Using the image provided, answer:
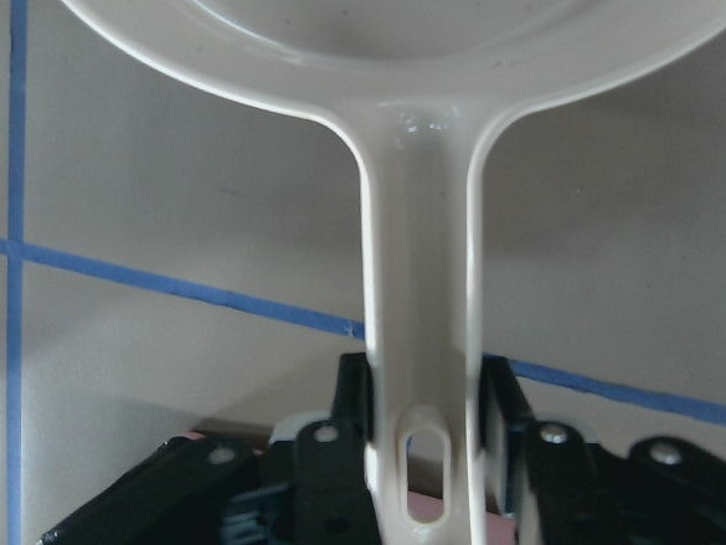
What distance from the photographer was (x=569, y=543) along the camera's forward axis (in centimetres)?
7.7

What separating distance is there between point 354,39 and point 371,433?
117mm

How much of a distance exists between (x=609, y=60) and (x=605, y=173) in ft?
0.409

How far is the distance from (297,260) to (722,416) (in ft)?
0.714

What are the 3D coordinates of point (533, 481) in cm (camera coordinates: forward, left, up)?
(9.2, -2.7, -3.4)

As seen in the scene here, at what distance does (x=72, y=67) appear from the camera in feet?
0.955

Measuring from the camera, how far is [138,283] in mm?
310

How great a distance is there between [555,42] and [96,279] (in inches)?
10.23

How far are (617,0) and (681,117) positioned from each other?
0.369 ft

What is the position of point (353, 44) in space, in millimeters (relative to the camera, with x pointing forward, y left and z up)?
(176, 3, 70)

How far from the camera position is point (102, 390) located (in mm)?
326

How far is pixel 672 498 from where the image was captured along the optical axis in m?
0.096

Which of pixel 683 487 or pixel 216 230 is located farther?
pixel 216 230

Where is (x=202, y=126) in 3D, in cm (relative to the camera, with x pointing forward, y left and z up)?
(28.6, 7.9, 7.3)

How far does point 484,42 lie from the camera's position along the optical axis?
0.173 m

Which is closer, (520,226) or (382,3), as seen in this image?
(382,3)

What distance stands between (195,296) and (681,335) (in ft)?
0.791

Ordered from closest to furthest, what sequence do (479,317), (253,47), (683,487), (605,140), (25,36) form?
(683,487) < (479,317) < (253,47) < (605,140) < (25,36)

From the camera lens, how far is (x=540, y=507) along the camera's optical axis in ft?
0.280

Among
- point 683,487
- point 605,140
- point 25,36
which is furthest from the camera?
point 25,36

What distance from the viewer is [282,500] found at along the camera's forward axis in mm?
101

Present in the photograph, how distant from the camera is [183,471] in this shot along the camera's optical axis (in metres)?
0.097

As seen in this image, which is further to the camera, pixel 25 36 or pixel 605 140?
pixel 25 36
